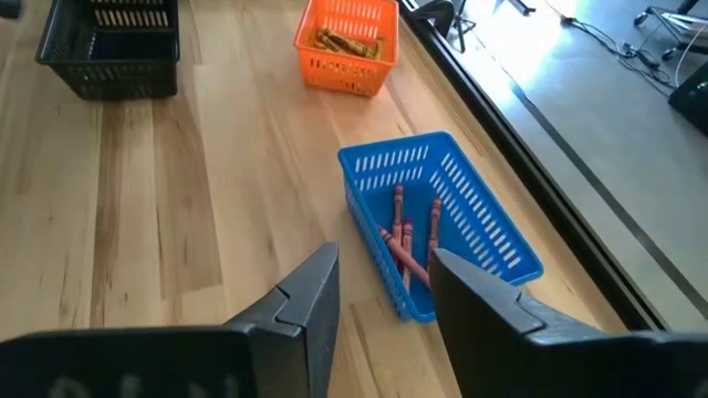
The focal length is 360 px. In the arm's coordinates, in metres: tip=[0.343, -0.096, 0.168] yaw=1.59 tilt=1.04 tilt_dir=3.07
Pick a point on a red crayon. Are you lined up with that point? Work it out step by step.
Red crayon: pixel (406, 259)
Going straight down, the gripper lands at: (334, 385)
Error right in the picture ≈ 0.054 m
Error up in the picture ≈ 0.096 m
Picture right, in the arm's axes = (cos(yaw), sin(yaw)) = (cos(1.59), sin(1.59)) = (-0.019, 1.000)
Picture up, in the arm's axes = (-sin(yaw), cos(yaw)) = (-1.000, -0.019)
Move = error right × picture right + error up × picture up = 0.054 × (-0.019, 1.000) + 0.096 × (-1.000, -0.019) = (-0.097, 0.052) m
Goal = tip + move = (0.343, -0.096) + (-0.097, 0.052) = (0.246, -0.044) m
Length of the move = √((-0.097)² + 0.052²) = 0.110 m
Lined up (within 0.02 m)? 0.110 ≥ 0.02, so no
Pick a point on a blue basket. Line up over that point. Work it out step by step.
Blue basket: pixel (422, 161)
Going straight down, the gripper lands at: (334, 385)
Error right in the picture ≈ 0.071 m
Error up in the picture ≈ 0.192 m
Picture right, in the arm's axes = (cos(yaw), sin(yaw)) = (cos(1.59), sin(1.59)) = (-0.019, 1.000)
Picture up, in the arm's axes = (-sin(yaw), cos(yaw)) = (-1.000, -0.019)
Move = error right × picture right + error up × picture up = 0.071 × (-0.019, 1.000) + 0.192 × (-1.000, -0.019) = (-0.193, 0.067) m
Goal = tip + move = (0.343, -0.096) + (-0.193, 0.067) = (0.150, -0.029) m
Length of the move = √((-0.193)² + 0.067²) = 0.204 m
Lined up before moving (within 0.02 m)? 0.204 ≥ 0.02, so no
